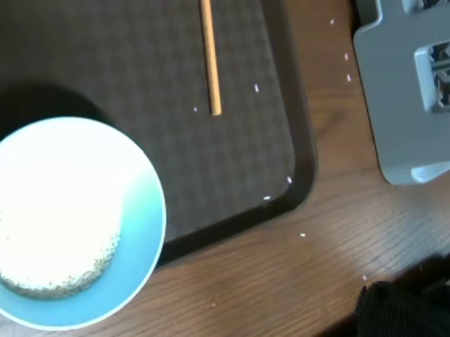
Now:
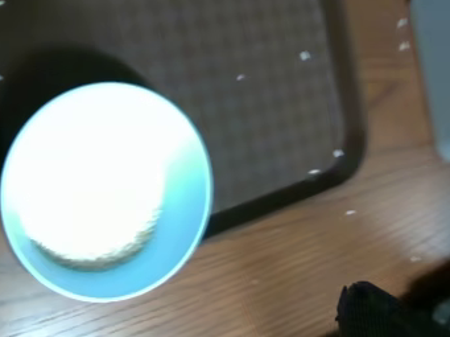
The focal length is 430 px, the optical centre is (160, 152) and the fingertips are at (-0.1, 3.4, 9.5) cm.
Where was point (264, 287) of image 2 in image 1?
[221, 309]
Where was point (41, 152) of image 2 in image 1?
[1, 183]
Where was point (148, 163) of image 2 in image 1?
[106, 192]
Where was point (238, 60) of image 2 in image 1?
[193, 93]
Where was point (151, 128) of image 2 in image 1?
[108, 160]
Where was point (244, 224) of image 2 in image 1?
[200, 249]
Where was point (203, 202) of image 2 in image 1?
[160, 230]
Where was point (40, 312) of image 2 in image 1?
out of view
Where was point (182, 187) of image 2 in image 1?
[139, 215]
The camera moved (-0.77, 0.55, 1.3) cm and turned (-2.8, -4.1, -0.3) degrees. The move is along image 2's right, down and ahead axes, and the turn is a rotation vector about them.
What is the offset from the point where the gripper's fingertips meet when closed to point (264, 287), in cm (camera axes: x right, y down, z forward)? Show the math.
Same point in image 1: (221, 309)
Lens distortion: small
With the camera's turn undone = (221, 309) rotated by (2.8, 4.1, 0.3) degrees = (251, 288)
Disparity in x = 251 - 264 = -13 px
Pixels from centre = 251 - 160 = 91 px
Depth = (focal length * move right - pixels from centre * move ahead) / disparity = (430 * (-0.77) - 91 * 1.3) / (-13) = (-331.1 - 118.3) / (-13) = -449.4 / (-13) = 34.6 cm
Right of the camera = (x - centre x) * depth / focal length = (264 - 160) * 34.6 / 430 = 8.4 cm
Down from the camera = (y - centre y) * depth / focal length = (287 - 152) * 34.6 / 430 = 10.9 cm
From the fingertips = (right, down, depth) - fingertips = (8.4, 10.9, 34.6) - (-0.1, 3.4, 9.5) = (8.5, 7.5, 25.1) cm
Between the fingers? no
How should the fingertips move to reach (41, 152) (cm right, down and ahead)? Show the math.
Same point in image 1: (1, 183)
Lens distortion: small
With the camera's turn undone = (1, 183) rotated by (2.8, 4.1, 0.3) degrees = (35, 161)
Disparity in y = 161 - 152 = 9 px, too small to triangulate
Depth by eye ~ 24.3 cm
Right of the camera = (x - centre x) * depth / focal length = (41 - 160) * 24.3 / 430 = -6.7 cm
Down from the camera = (y - centre y) * depth / focal length = (152 - 152) * 24.3 / 430 = 0.0 cm
From the fingertips = (right, down, depth) - fingertips = (-6.7, 0.0, 24.3) - (-0.1, 3.4, 9.5) = (-6.6, -3.4, 14.8) cm
Between the fingers? no
